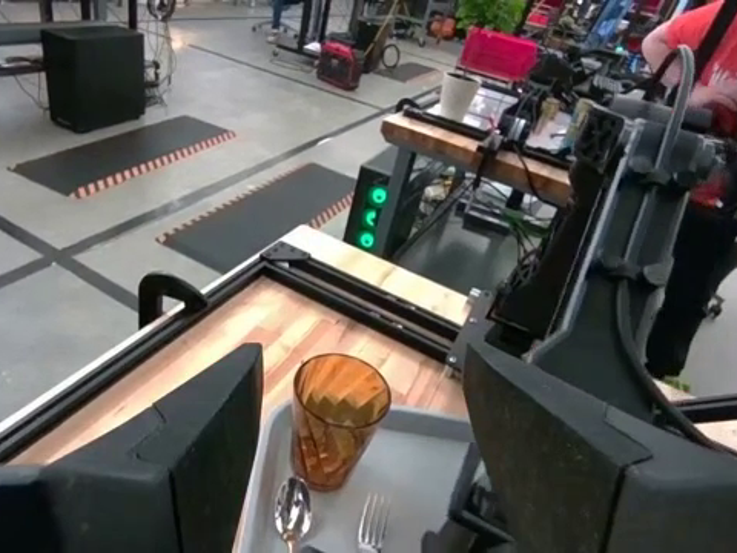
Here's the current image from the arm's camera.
**Question:** how far to strafe and how far to raise or lower to aim at the spoon near 289,507
I need it in centimetres.
**Answer:** 4.5 to the left, 31.1 down

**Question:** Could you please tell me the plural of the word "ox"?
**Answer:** Oxen

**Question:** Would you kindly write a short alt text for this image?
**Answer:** Dark gripper fingers above a tray of tableware in a busy robotics workspace.

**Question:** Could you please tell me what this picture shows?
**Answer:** A robot gripper is positioned over a gray tray holding an amber cup, a spoon and a fork, on a wooden table in a workshop-like room.

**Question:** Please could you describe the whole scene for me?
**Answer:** In the foreground, two dark gripper fingers frame a gray tray with a translucent amber cup and metal cutlery, set on a light wooden table edged with black rails. Behind it is another wooden workbench with a white cup-like container on it, along with a computer-like case with glowing green lights. Farther back, dark mats lie on a gray floor among assorted equipment, and a person in a red top stands at the right.

**Question:** At what distance from the camera does the spoon near 289,507 appear, in centimetres? Just the number.
**Answer:** 47.4

